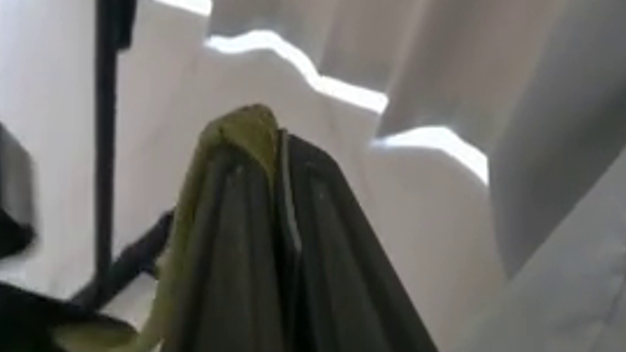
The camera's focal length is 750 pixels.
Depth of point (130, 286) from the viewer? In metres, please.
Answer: 1.12
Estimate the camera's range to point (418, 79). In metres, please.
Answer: 1.43
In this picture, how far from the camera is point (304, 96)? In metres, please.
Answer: 1.51
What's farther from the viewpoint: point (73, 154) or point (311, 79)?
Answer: point (311, 79)
